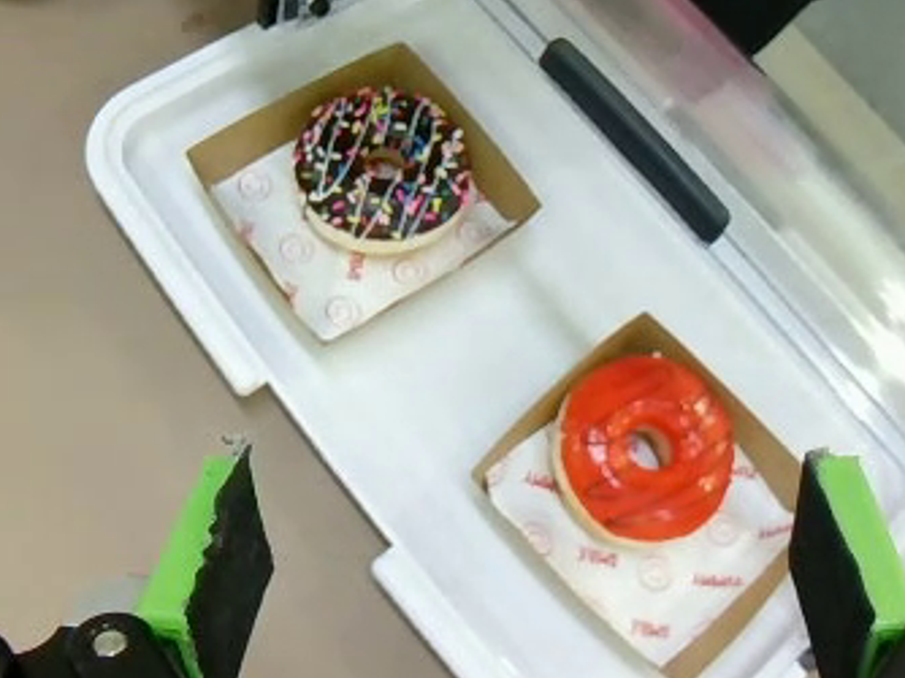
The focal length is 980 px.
Horizontally speaking, does the red donut at pixel column 648, row 402 need to move left or right to be in the middle of the image?

left

Estimate the width of the sprinkled donut at pixel column 383, row 169: is it above 0.2 m?

no

Looking through the camera, how would the sprinkled donut at pixel column 383, row 169 have to move, left/right, up/down and forward/back, to end up at the red donut at pixel column 648, row 402?

right by 0.133 m, down by 0.115 m and back by 0.031 m

To get the sprinkled donut at pixel column 383, row 169 to the cardboard tray at pixel column 643, row 334, which way does it have to go in the frame: down or up?

down

